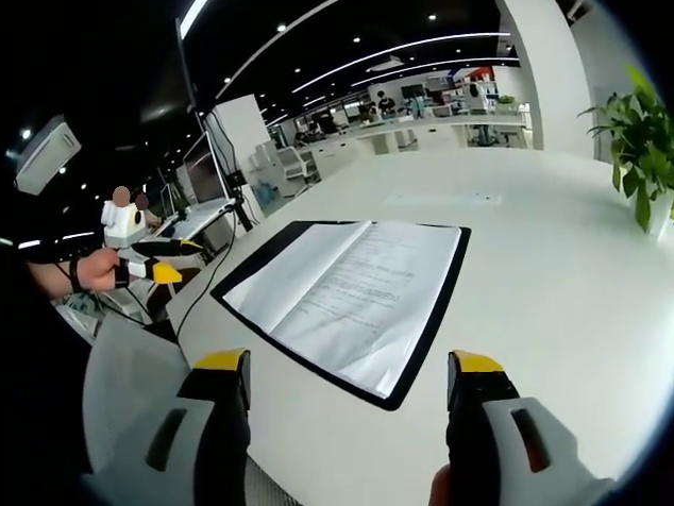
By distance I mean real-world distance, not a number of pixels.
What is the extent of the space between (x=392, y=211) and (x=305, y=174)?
2.99 metres

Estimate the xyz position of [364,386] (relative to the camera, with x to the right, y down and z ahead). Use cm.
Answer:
(2.6, 13.1, 19.2)

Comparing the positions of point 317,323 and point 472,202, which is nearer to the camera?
point 317,323

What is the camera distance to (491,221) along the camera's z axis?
339 millimetres

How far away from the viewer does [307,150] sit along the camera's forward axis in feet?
10.31

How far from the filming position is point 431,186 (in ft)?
1.80

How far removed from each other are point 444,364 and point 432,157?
2.729ft

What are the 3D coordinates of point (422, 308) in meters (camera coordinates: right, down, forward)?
(0.099, 0.065, 0.243)

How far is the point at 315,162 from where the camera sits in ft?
10.56

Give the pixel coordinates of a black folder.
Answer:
[437,306]

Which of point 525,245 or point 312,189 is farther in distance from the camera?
point 312,189

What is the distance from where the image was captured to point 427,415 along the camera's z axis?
0.488 ft

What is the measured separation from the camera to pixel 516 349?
157mm

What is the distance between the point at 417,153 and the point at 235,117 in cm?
445.3

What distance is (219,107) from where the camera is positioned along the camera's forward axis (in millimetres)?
3458

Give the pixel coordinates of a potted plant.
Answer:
(639, 147)

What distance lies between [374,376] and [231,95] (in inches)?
214.27

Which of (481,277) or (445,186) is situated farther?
(445,186)

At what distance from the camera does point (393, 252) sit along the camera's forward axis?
0.35 metres
